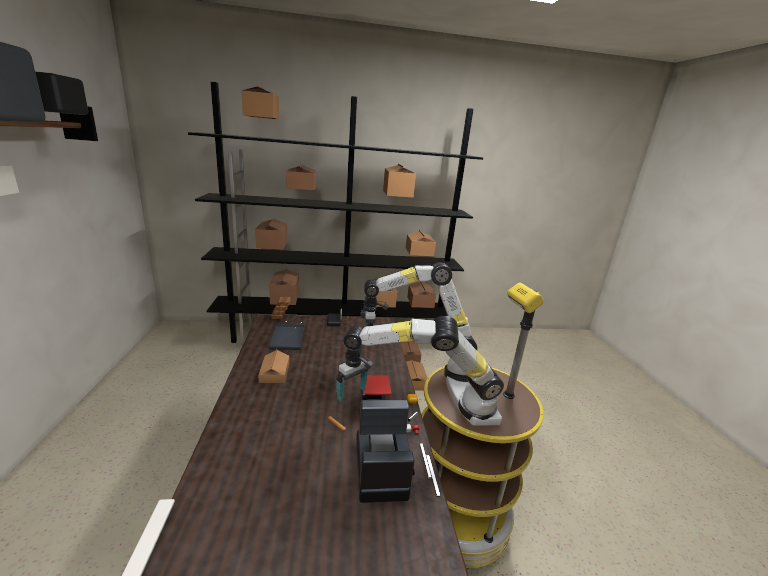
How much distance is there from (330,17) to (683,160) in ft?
11.550

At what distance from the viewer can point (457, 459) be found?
175.5 cm

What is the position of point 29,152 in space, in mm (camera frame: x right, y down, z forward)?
(-2190, -837, 2298)

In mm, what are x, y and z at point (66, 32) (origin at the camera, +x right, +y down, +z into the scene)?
(-2192, -1764, 2568)

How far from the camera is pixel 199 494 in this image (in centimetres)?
128.9

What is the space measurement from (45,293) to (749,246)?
5183 millimetres

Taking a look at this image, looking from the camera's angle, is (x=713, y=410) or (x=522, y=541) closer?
(x=522, y=541)

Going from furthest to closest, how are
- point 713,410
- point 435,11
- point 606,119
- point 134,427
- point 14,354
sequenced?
point 606,119 → point 713,410 → point 435,11 → point 134,427 → point 14,354

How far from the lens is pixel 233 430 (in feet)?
5.160

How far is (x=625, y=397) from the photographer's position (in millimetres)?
3469

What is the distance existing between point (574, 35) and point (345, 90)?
2.003 metres

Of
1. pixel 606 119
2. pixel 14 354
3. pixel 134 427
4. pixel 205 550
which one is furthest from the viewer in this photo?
pixel 606 119

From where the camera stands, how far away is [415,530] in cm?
123.3

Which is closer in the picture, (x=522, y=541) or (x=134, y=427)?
(x=522, y=541)

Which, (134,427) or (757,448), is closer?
(134,427)

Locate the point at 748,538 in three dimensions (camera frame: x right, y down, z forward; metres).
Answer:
(2.193, 1.507, 2.238)

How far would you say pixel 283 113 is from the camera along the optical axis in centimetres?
346.7

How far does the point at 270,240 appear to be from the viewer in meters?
3.065

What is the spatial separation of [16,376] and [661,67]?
584.1 centimetres

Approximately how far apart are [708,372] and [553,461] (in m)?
1.781

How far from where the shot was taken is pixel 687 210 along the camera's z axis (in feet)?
11.449

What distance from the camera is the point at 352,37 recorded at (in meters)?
3.300

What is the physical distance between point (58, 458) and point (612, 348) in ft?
16.895
